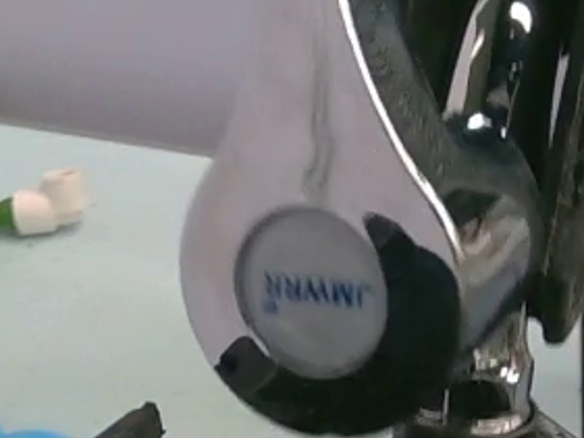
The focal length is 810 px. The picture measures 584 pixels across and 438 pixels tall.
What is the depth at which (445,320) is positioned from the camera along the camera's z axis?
8.4 centimetres

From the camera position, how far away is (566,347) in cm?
61.7

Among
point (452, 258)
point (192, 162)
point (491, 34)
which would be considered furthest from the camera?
point (192, 162)

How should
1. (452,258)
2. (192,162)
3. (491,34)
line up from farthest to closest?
(192,162)
(491,34)
(452,258)

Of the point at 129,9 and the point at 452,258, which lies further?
the point at 129,9

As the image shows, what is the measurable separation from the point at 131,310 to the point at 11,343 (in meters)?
0.092

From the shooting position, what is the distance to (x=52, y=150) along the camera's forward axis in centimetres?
81.9

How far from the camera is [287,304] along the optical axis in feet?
0.279

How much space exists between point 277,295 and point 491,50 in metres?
0.043

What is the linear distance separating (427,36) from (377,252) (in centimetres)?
3.9

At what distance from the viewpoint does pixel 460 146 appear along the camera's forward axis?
89mm

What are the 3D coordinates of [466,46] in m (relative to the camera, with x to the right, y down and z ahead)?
(0.022, -0.021, 0.105)

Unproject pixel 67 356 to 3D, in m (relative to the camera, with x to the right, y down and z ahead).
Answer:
(-0.165, 0.102, 0.602)

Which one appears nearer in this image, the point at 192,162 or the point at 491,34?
the point at 491,34

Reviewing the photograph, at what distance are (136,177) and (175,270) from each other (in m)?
0.142

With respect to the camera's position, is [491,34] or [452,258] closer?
[452,258]

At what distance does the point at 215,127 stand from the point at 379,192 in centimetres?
81.2

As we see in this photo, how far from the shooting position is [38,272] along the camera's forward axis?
2.213 ft

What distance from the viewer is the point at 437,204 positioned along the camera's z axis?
0.082m

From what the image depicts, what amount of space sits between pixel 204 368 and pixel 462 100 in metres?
0.515

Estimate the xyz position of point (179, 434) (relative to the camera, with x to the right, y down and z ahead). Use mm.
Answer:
(-76, 147, 545)

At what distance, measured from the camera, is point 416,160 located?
0.270 ft

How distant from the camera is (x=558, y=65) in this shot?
10.3 centimetres
